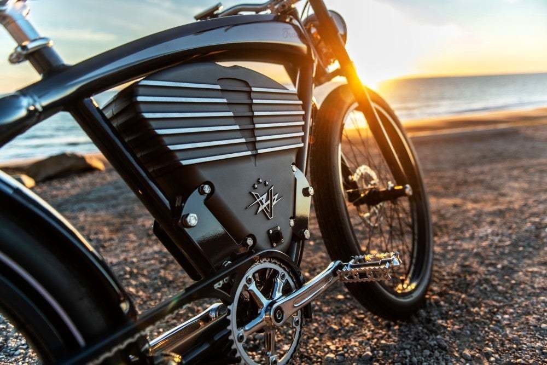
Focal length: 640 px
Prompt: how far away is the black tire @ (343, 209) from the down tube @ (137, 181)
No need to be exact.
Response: I get 0.5 m.

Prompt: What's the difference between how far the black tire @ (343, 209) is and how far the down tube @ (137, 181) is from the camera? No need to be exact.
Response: Depth difference is 0.3 m.

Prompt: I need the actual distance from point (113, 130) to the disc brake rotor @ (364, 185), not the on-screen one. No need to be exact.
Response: Just about 0.8 m.

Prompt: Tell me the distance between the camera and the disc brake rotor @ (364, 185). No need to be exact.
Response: I'd say 1.7 m.

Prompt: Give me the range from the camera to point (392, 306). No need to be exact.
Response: That's 1.6 m.

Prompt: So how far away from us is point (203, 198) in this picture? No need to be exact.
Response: Close to 1.2 m.

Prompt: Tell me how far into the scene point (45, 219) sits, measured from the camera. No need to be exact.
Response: Around 1.1 m.

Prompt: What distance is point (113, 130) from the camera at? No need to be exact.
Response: About 1.2 m from the camera.

